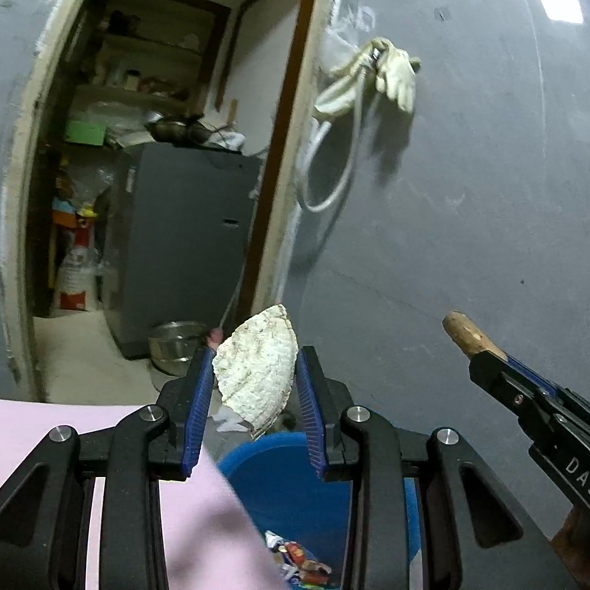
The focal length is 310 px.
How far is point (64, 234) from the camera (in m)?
1.376
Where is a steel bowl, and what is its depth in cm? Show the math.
Pixel: (178, 345)
Edges: (149, 349), (202, 347)
Size in the image = sqrt((202 - 149)**2 + (349 - 347)**2) = 53 px
Real size ~ 18.3 cm
Depth = focal length * real size / size in the image = 310 * 18.3 / 53 = 107.0 cm
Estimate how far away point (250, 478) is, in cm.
36.7
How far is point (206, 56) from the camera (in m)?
1.646
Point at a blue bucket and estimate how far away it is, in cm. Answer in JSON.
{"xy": [276, 485], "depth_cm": 40.2}
